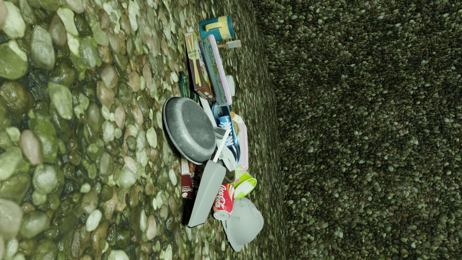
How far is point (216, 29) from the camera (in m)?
1.141
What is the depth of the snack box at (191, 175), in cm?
84.5
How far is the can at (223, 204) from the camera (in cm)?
103.1
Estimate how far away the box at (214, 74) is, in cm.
102.2
